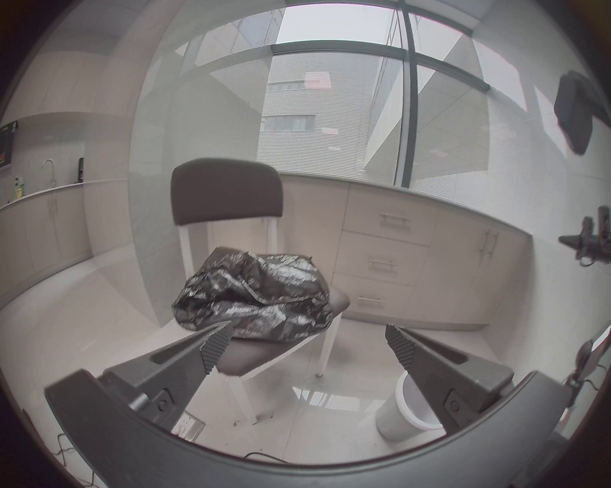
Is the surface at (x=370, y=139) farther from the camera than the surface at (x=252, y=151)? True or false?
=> false
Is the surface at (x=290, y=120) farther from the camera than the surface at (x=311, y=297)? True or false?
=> true
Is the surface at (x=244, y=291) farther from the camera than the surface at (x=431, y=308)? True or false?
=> false
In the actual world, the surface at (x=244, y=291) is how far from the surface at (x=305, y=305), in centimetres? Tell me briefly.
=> The real-world distance between the surface at (x=244, y=291) and the surface at (x=305, y=305) is approximately 14.0cm.
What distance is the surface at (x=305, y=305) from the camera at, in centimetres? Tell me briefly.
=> The surface at (x=305, y=305) lies at roughly 33.6cm from the camera.
